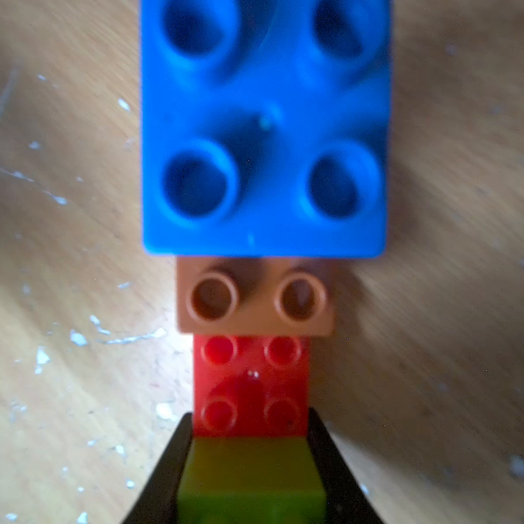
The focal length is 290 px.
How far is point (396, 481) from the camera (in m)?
0.094
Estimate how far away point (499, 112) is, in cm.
7.5
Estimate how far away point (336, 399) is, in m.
0.097
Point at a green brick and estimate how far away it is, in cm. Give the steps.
Location: (250, 481)
Edge pixels: (181, 480), (320, 480)
Size in pixels = 320 - 181 = 139 px
True size ≈ 2.9 cm
Depth = focal length · true size / size in pixels = 290 · 2.9 / 139 = 6.1 cm
